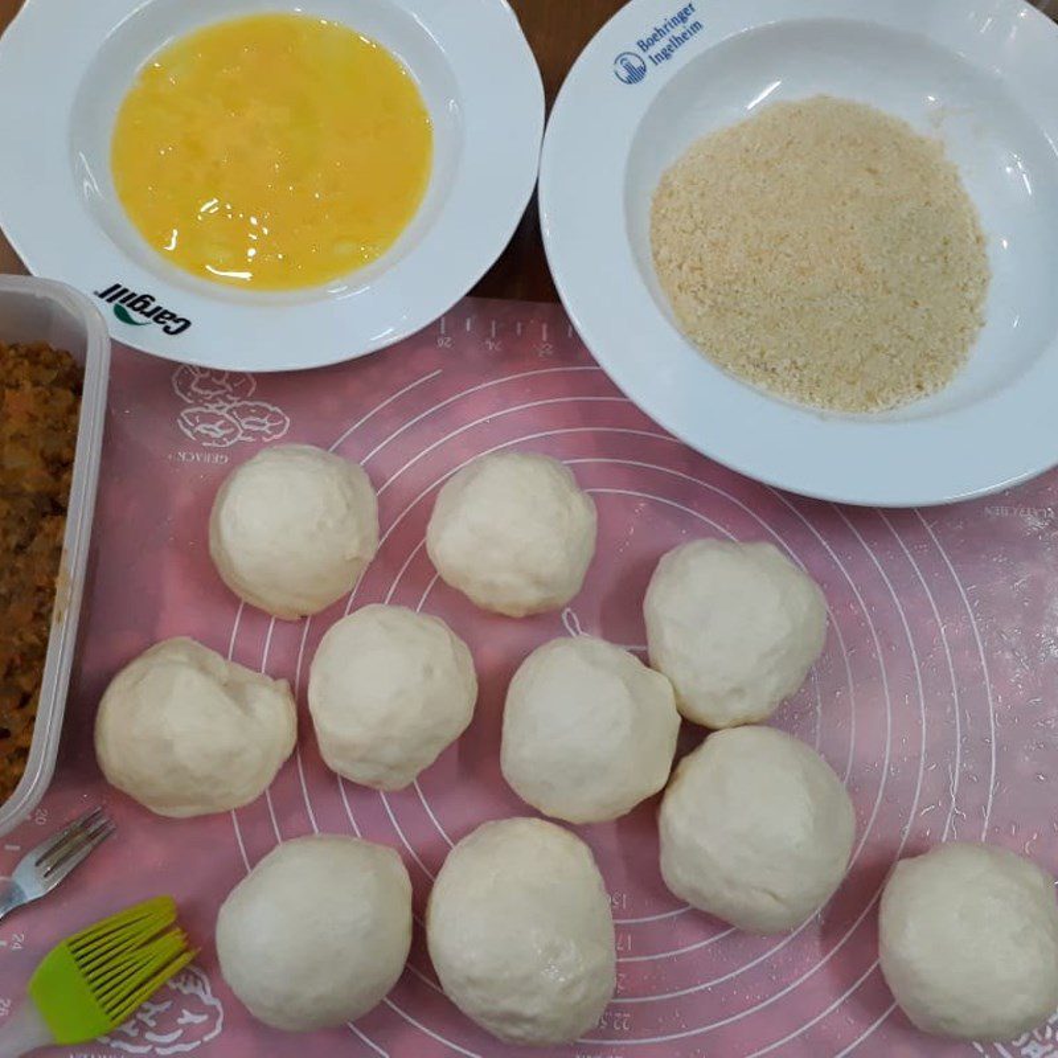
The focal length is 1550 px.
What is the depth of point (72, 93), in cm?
52.6
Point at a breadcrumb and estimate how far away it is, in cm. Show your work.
Position in the image: (823, 254)
Edge pixels: (664, 175), (976, 331)
Size in pixels = √((976 − 664)² + (331 − 175)²) = 349 px
Real size ≈ 12.0 cm
Distance from the camera = focal length × real size / size in pixels = 1550 × 12.0 / 349 = 53.3 cm
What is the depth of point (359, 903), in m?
0.474
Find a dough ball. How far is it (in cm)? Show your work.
Position in the image: (524, 933)
Edge pixels: (497, 824), (548, 1044)
Size in pixels = √((548 − 497)² + (1044 − 824)²) = 226 px
Real size ≈ 6.9 cm
Distance from the camera = focal length × real size / size in pixels = 1550 × 6.9 / 226 = 47.3 cm
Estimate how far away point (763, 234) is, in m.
0.534
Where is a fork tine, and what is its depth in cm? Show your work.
Position in the image: (64, 835)
Edge pixels: (24, 858), (102, 808)
Size in pixels = √((102 − 24)² + (858 − 808)²) = 93 px
Real size ≈ 2.9 cm
Distance from the camera = focal length × real size / size in pixels = 1550 × 2.9 / 93 = 48.3 cm
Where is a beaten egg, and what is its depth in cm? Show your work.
Position in the image: (273, 152)
Edge pixels: (111, 160), (431, 142)
Size in pixels = √((431 − 111)² + (160 − 142)²) = 321 px
Real size ≈ 11.2 cm
Distance from the camera = focal length × real size / size in pixels = 1550 × 11.2 / 321 = 54.1 cm
